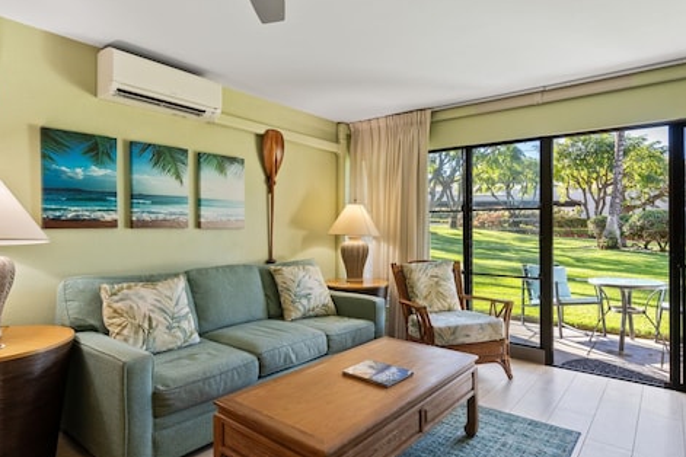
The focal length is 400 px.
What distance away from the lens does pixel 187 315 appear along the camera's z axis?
8.47ft

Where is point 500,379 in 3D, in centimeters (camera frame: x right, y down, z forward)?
(126, 120, 316)

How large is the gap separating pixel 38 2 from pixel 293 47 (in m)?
1.35

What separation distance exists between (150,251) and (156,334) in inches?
32.6

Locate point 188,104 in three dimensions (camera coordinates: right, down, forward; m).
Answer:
(-1.11, -0.90, 2.99)

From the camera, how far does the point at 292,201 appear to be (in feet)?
13.3

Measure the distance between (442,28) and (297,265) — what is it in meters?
2.14

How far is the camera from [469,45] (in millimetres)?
2589

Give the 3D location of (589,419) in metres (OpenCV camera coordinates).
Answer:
(1.54, 1.20, 2.45)

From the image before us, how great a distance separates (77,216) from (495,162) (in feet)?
11.1

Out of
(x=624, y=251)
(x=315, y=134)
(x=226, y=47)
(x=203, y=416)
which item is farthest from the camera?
(x=315, y=134)

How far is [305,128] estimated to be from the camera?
4192 millimetres

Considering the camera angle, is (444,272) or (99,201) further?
(444,272)

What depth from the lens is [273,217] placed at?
3848 millimetres

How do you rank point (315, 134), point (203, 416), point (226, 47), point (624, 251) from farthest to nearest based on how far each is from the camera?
point (315, 134) → point (624, 251) → point (226, 47) → point (203, 416)

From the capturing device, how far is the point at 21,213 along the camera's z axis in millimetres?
2025

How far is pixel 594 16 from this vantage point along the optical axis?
219 cm

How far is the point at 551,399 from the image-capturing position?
2.75 metres

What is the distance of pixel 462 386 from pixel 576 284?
235 centimetres

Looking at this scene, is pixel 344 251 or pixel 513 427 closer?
pixel 513 427

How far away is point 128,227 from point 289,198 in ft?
4.99

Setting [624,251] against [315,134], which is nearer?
[624,251]

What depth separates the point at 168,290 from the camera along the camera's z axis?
258cm
